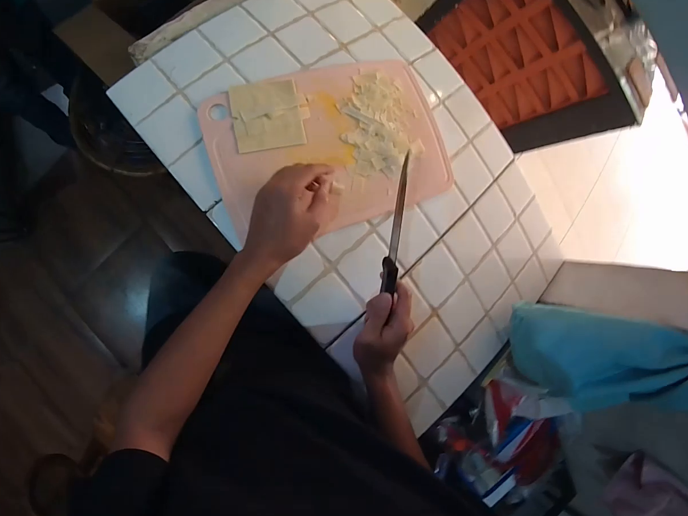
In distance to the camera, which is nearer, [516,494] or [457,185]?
[457,185]

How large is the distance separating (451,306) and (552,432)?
0.682 metres

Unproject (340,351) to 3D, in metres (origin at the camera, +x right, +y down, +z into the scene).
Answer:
(-0.003, 0.134, 0.493)

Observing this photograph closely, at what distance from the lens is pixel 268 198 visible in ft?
1.316

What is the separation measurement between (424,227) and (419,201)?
41 mm

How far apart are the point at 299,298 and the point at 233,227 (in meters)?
0.133

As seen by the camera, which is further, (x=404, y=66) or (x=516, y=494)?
(x=516, y=494)

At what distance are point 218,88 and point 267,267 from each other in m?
0.271

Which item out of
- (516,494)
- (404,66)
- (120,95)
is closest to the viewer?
(120,95)

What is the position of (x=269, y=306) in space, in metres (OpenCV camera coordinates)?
(-0.107, 0.070, 0.498)

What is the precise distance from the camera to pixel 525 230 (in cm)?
61.6

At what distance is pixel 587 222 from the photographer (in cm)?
197.6

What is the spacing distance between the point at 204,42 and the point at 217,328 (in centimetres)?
41.6

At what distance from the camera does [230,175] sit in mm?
437

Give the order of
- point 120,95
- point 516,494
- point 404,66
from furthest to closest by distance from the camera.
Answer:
1. point 516,494
2. point 404,66
3. point 120,95

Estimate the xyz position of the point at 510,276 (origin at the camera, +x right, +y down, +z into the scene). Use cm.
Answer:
(31.1, 3.1, 60.3)

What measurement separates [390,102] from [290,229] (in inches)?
10.74

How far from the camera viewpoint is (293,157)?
0.462 metres

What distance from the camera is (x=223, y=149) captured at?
433 mm

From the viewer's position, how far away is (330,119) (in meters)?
0.478

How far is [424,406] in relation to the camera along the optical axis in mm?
550

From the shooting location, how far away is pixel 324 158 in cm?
47.6
